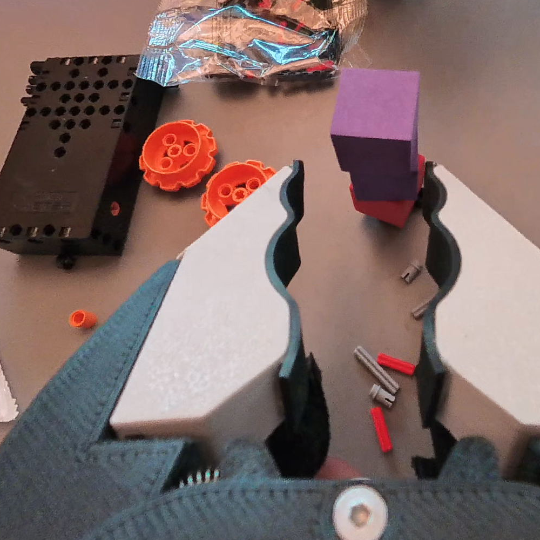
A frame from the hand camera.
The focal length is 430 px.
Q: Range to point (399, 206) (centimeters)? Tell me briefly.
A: About 17.0 cm from the camera.
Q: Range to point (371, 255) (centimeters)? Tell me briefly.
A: About 19.7 cm from the camera.
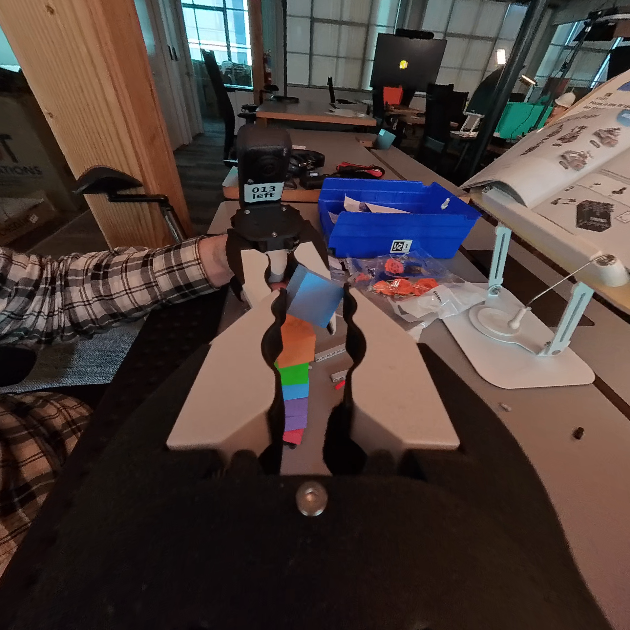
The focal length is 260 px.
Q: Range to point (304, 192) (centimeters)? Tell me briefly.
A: About 75.9 cm from the camera.
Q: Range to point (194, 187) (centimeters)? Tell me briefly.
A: About 292.9 cm from the camera.
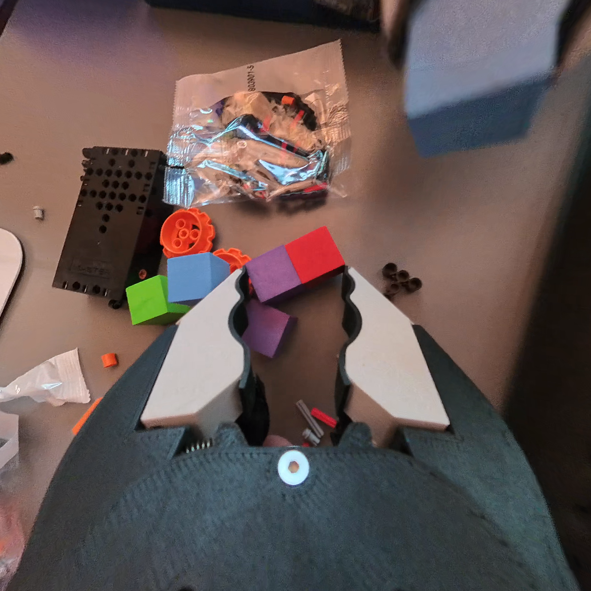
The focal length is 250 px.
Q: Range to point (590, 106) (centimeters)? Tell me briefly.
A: About 14.6 cm from the camera.
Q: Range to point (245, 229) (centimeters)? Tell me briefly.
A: About 17.5 cm from the camera.
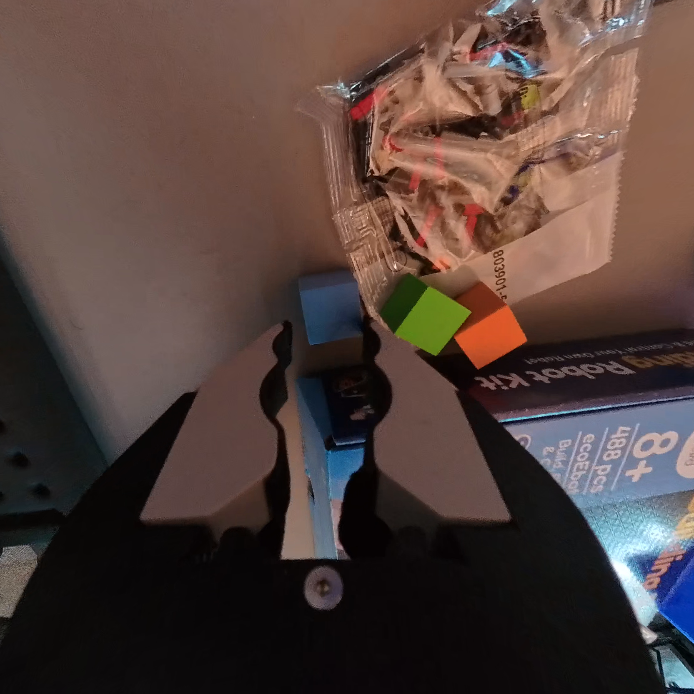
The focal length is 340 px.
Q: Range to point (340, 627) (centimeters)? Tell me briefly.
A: About 4.4 cm from the camera.
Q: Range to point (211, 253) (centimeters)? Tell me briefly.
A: About 15.0 cm from the camera.
